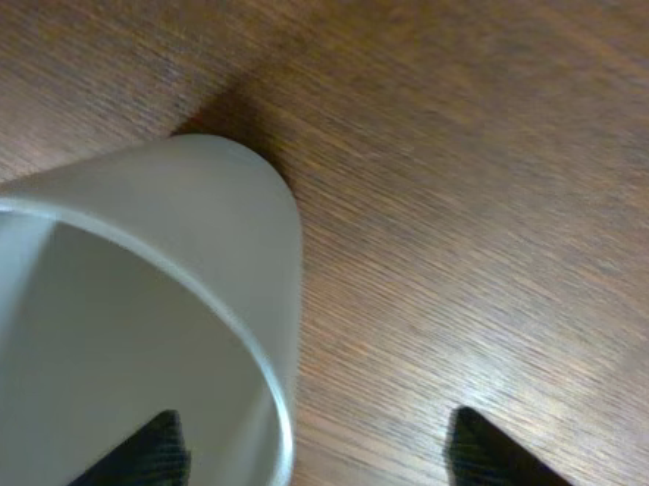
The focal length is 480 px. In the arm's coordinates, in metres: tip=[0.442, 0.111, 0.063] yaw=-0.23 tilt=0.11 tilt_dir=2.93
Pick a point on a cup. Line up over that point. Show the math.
Cup: pixel (77, 298)
Spot straight below the gripper: (343, 268)
Offset right in the image ≈ -0.069 m
Offset up in the image ≈ 0.006 m (measured parallel to the ground, though from here the point appears below the landing spot)
Image right, in the arm's axes = (cos(yaw), sin(yaw)) = (cos(-0.23), sin(-0.23)) = (0.974, -0.228)
Image up, in the arm's axes = (-sin(yaw), cos(yaw)) = (0.228, 0.974)
Move = offset right × image right + offset up × image up = -0.069 × (0.974, -0.228) + 0.006 × (0.228, 0.974) = (-0.066, 0.022) m
Goal = tip + move = (0.442, 0.111) + (-0.066, 0.022) = (0.376, 0.133) m
Distance to move = √((-0.066)² + 0.022²) = 0.070 m
Lined up to begin with (within 0.02 m)? 0.070 ≥ 0.02, so no
